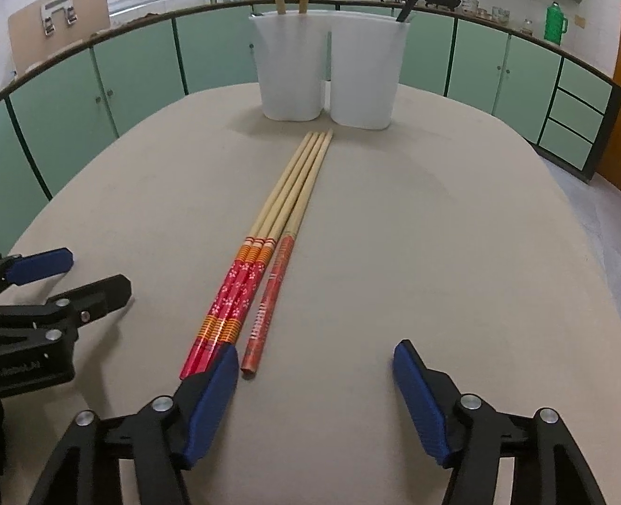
i need the depth for the spot at pixel (x=277, y=436)
Answer:
Approximately 9.7 cm.
Measure how far the spot at pixel (x=188, y=134) and the spot at pixel (x=402, y=350) are from each other.
Answer:
31.9 cm
What's the distance from my viewpoint to the spot at pixel (x=402, y=350)?
Answer:
Close to 10.4 cm.
For this image, is the spot at pixel (x=153, y=178) less than 50 cm away from the camera?
Answer:
yes
What's the depth to the spot at pixel (x=188, y=134)?
Answer:
Approximately 29.9 cm.
How far off is the spot at pixel (x=220, y=362) from whoever took this picture?
Answer:
Roughly 9.9 cm.
Which is further off, the spot at pixel (x=488, y=301) or the spot at pixel (x=163, y=99)?
Answer:
That would be the spot at pixel (x=163, y=99).
